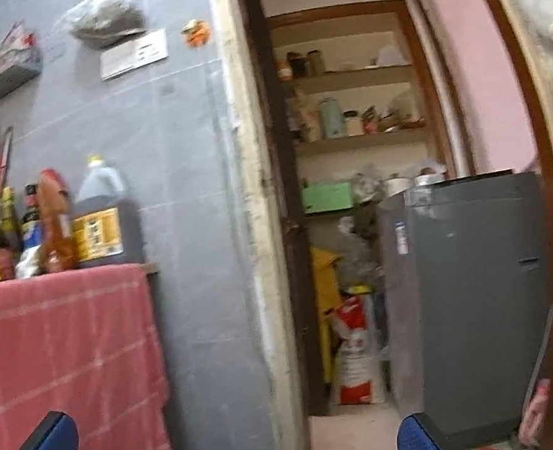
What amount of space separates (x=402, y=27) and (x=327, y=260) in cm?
142.4

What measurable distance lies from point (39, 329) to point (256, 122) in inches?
22.68

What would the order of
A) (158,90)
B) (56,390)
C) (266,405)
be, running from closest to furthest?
1. (56,390)
2. (266,405)
3. (158,90)

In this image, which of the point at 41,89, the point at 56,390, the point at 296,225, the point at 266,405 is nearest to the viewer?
the point at 56,390

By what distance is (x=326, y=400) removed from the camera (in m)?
1.52

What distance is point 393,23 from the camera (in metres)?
2.00

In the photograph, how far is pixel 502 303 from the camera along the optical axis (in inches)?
39.21

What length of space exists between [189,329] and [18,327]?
418mm

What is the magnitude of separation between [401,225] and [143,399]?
0.87 m

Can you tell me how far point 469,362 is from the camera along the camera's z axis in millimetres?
1000

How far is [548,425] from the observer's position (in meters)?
0.71

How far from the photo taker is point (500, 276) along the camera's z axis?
1003mm

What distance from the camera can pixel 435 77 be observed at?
184.7 cm

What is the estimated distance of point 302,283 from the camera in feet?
5.00

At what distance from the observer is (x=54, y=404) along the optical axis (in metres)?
0.41

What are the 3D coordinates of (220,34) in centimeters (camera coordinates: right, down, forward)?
(-11.1, -43.7, 78.7)

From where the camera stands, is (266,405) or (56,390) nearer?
(56,390)

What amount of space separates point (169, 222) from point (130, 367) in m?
0.31

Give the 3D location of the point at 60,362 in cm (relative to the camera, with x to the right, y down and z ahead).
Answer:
(-29.1, 17.6, 43.3)

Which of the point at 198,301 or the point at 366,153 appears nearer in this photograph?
the point at 198,301

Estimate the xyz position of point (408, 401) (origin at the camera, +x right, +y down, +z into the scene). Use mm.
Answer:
(481, 591, 1190)

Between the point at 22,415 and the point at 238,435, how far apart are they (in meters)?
0.50

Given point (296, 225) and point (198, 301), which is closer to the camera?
point (198, 301)
